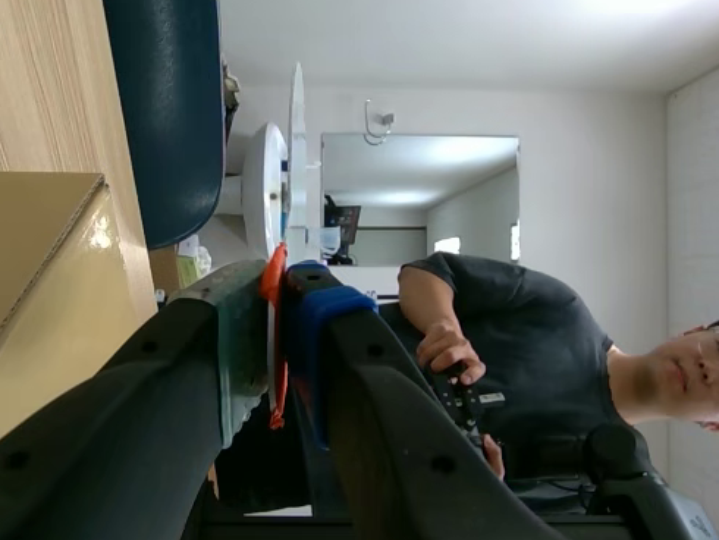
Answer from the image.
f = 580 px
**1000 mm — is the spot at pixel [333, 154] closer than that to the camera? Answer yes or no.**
no

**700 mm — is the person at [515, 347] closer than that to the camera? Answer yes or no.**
no

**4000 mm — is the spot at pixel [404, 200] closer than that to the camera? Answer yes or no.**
yes

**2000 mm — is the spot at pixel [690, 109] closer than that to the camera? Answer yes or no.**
no

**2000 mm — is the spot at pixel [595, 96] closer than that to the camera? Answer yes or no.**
no

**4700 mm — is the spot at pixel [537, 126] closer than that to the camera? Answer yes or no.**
yes

